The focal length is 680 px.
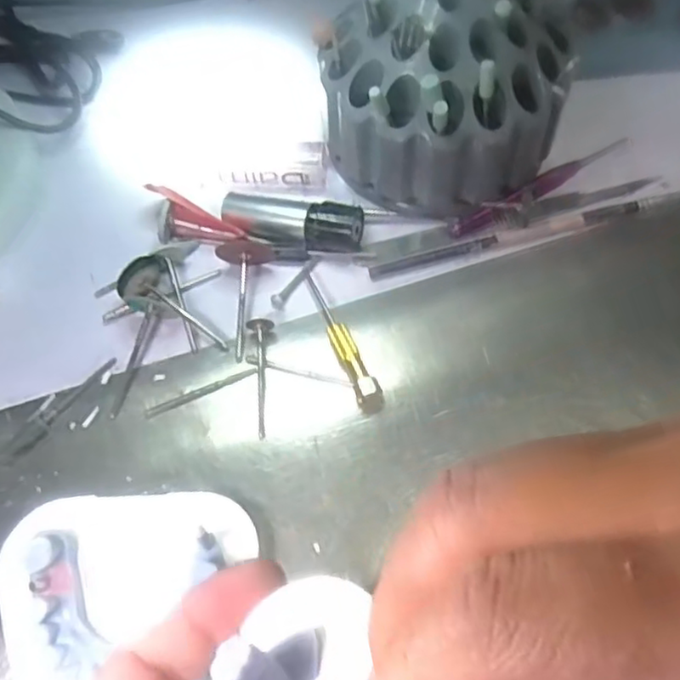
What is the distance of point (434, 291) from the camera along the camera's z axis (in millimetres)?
274

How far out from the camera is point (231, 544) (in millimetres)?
218

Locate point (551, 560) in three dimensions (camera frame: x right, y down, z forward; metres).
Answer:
(0.030, 0.032, 0.097)

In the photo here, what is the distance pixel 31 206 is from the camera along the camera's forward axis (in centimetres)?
30.6

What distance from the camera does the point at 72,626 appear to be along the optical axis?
198mm

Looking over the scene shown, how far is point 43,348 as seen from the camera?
10.60 inches

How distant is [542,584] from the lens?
3.72 inches

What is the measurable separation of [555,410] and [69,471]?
17.6 centimetres

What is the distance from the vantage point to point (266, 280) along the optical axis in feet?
0.931

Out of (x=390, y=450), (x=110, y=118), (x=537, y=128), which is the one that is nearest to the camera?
(x=390, y=450)

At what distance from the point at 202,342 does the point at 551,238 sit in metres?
0.151

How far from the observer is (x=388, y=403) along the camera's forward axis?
251mm

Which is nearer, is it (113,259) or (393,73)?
(393,73)

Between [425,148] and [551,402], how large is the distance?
4.25 inches

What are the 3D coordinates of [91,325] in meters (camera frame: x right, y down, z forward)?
(-0.100, -0.006, 0.273)

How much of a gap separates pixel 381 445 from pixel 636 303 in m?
0.117

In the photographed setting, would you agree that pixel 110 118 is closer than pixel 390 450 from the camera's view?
No

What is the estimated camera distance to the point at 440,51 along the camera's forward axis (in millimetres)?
248

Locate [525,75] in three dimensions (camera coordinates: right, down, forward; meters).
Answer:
(0.071, -0.101, 0.258)

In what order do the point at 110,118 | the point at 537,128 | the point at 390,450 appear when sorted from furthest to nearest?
the point at 110,118
the point at 537,128
the point at 390,450

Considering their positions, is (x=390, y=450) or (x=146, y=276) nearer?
(x=390, y=450)

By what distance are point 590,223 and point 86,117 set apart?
0.797 feet

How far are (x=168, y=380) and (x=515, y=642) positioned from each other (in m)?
0.192
